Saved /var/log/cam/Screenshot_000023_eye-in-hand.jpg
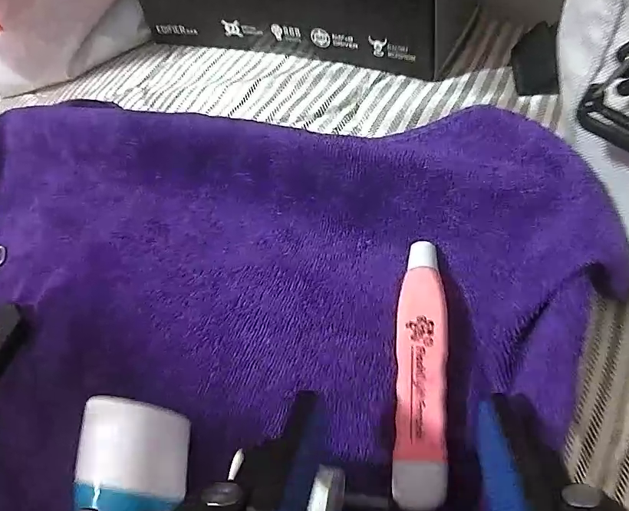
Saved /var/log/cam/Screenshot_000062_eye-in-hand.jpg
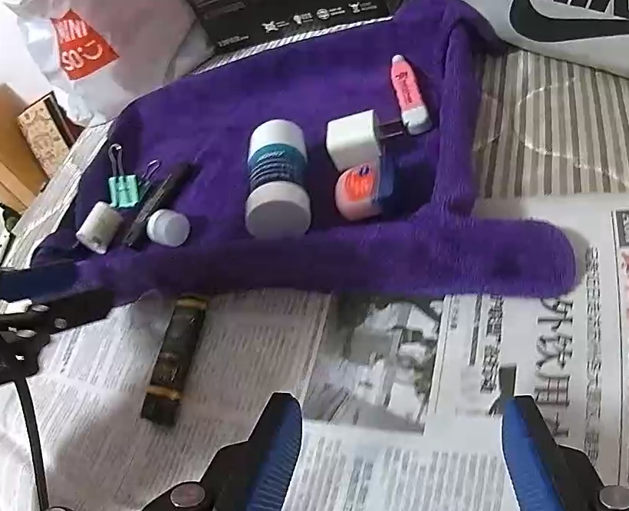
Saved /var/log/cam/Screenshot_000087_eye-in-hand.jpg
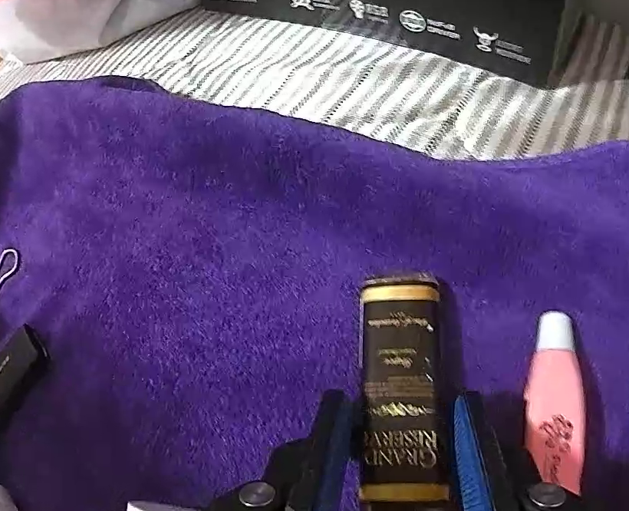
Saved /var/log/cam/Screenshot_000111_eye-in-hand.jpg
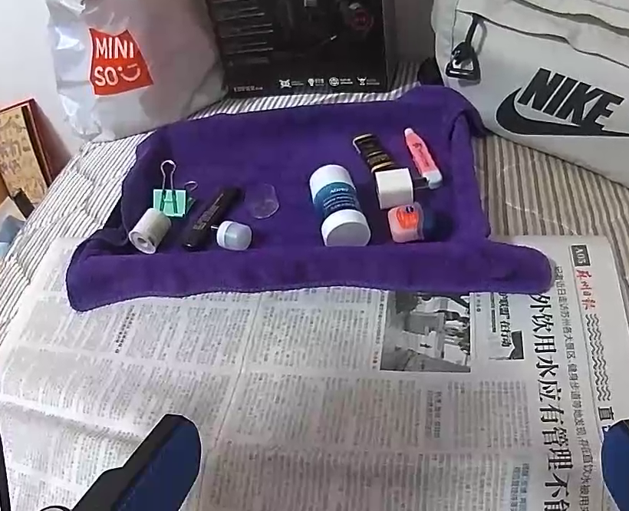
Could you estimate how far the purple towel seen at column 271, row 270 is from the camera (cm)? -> Its depth is about 35.1 centimetres.
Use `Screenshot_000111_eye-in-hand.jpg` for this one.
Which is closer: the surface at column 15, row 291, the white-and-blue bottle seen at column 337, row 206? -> Pretty sure it's the white-and-blue bottle seen at column 337, row 206.
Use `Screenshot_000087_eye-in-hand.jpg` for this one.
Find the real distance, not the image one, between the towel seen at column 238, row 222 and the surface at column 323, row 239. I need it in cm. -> ~3.3 centimetres
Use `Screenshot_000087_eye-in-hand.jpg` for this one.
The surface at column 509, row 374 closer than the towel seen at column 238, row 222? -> yes
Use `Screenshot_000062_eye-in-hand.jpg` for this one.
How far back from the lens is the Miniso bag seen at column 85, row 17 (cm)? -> Around 39.3 centimetres.
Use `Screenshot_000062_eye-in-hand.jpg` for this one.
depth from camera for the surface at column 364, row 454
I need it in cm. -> Looks like 18.7 centimetres.
